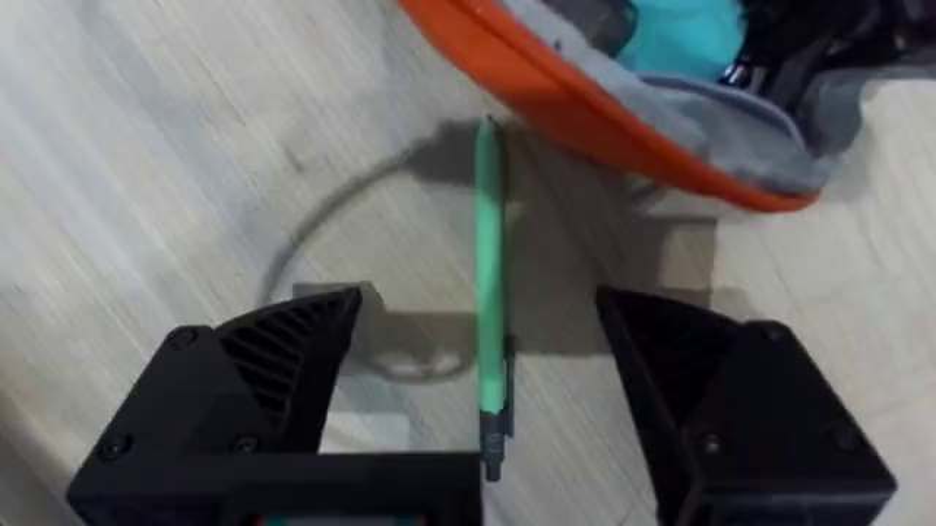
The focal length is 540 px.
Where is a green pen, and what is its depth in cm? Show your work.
Location: (487, 292)
Endpoints: (486, 117), (498, 479)
Apparent size = √((498 − 486)² + (479 − 117)²) = 362 px
Real size ≈ 14.6 cm
Distance = focal length × real size / apparent size = 540 × 14.6 / 362 = 21.8 cm
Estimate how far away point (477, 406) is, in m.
0.227
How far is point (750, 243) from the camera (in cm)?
20.0
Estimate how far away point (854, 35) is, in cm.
14.2
